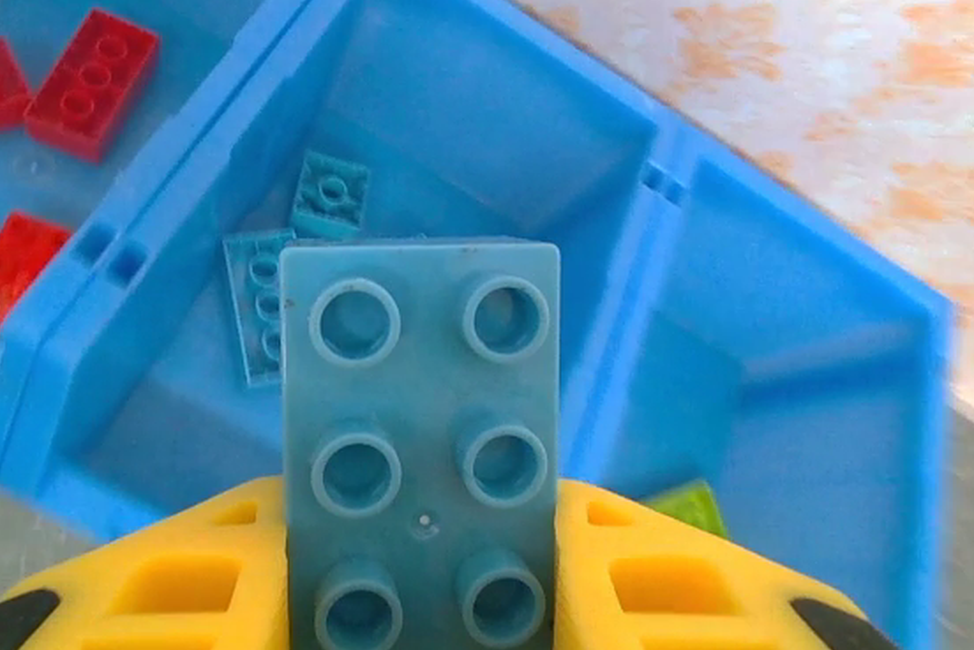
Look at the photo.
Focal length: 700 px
(1) If the red studded plastic brick at (92, 85) were pushed straight toward the light blue brick at (253, 251), which way would it move from the camera's view, left or right?
A. right B. left
Solution: A
(2) If this photo were printed on clear film and viewed from the back, would the red studded plastic brick at (92, 85) be on the left or right of the light blue brick at (253, 251)?
A. right B. left
Solution: A
